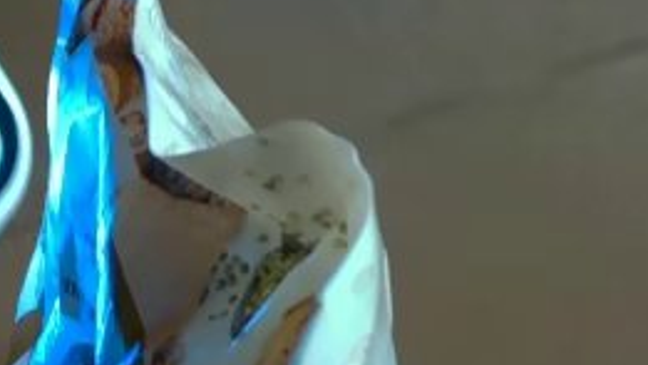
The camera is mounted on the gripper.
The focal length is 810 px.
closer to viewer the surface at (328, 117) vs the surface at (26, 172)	surface at (26, 172)
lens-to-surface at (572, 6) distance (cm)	25.5
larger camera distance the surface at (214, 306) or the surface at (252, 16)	surface at (252, 16)
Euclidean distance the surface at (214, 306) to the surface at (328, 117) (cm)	20.7
